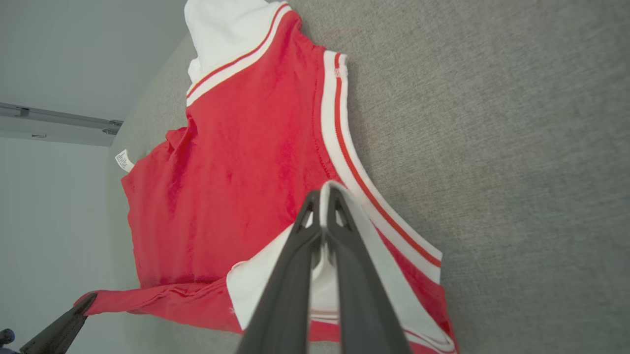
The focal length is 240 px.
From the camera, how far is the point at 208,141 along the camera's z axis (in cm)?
23.6

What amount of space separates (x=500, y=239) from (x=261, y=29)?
225mm

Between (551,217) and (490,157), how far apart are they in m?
0.038

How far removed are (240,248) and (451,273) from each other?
16.2cm

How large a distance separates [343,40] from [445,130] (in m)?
0.098

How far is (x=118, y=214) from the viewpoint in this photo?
43.4 centimetres

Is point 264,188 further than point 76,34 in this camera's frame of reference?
No

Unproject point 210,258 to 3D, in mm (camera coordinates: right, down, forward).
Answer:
(-103, 82, 242)

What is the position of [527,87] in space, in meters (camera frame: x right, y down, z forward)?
(0.106, -0.044, 0.117)

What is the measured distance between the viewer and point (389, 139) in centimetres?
15.3

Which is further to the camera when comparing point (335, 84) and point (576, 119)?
point (335, 84)

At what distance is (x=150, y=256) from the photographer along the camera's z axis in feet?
1.092

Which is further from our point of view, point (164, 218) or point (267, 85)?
point (164, 218)

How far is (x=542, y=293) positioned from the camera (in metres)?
0.113

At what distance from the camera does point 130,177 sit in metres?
0.367

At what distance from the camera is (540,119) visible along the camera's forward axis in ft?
0.373

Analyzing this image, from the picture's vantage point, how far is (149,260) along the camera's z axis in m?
0.335

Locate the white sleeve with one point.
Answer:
(261, 290)
